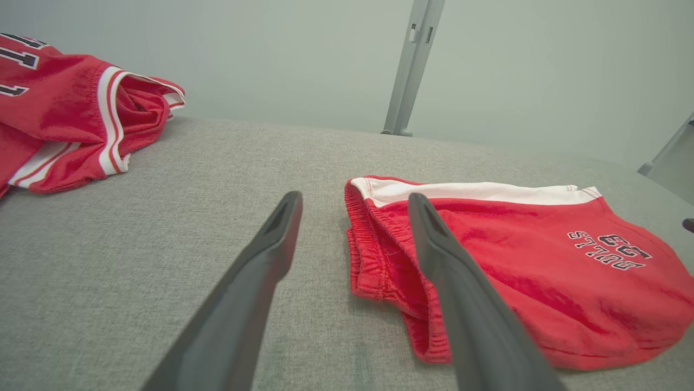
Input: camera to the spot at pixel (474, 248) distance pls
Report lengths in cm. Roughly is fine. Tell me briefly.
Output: The spot at pixel (474, 248) sits 21 centimeters from the camera.
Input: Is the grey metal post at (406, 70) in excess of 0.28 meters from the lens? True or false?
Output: true
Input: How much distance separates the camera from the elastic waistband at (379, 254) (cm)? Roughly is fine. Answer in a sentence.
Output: The elastic waistband at (379, 254) lies at roughly 17 centimeters from the camera.
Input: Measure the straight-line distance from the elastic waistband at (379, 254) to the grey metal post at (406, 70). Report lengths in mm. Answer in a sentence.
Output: Going straight from the elastic waistband at (379, 254) to the grey metal post at (406, 70) covers 606 millimeters.
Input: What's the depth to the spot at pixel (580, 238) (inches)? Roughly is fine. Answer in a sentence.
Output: The z-distance from the camera to the spot at pixel (580, 238) is 10 inches.
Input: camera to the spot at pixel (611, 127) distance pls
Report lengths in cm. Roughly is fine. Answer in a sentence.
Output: From the viewpoint of this photo, the spot at pixel (611, 127) is 82 centimeters away.
